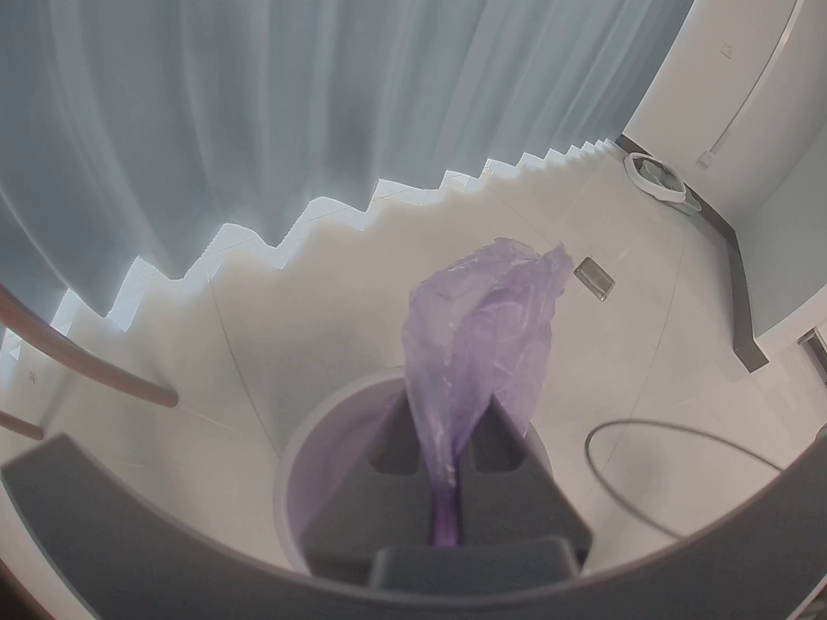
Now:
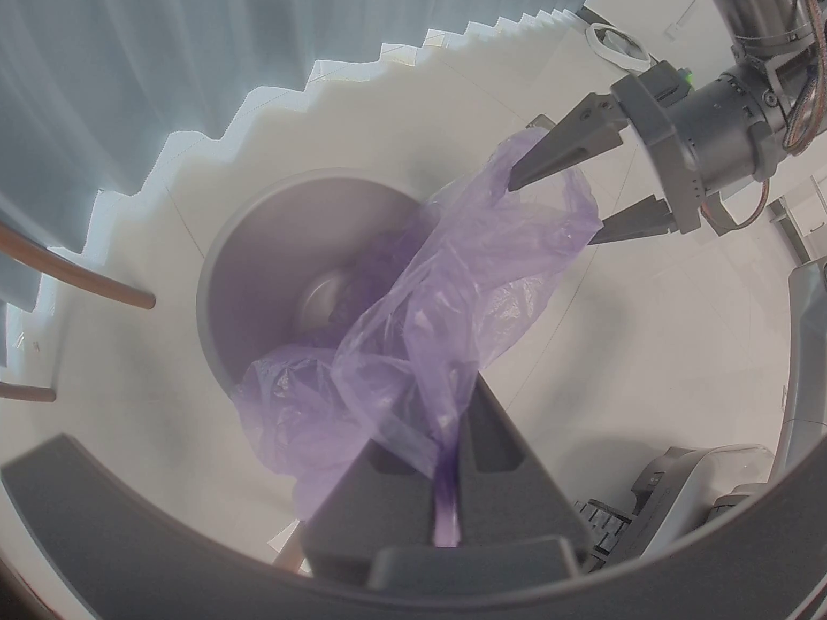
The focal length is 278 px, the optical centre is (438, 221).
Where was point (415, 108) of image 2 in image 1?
[470, 243]
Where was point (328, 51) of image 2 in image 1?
[394, 171]
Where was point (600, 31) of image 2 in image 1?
[638, 161]
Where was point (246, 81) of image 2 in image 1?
[312, 189]
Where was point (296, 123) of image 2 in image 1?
[353, 242]
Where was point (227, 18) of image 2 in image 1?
[306, 126]
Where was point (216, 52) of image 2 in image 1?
[290, 159]
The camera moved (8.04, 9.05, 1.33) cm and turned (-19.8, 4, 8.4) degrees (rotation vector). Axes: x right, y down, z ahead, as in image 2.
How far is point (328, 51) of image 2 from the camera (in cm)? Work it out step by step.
Same point in image 1: (394, 171)
Lens distortion: too large to triangulate
Depth ≈ 59.9 cm
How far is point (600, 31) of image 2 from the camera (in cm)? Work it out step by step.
Same point in image 1: (638, 161)
Lens distortion: too large to triangulate
Depth ≈ 133.0 cm
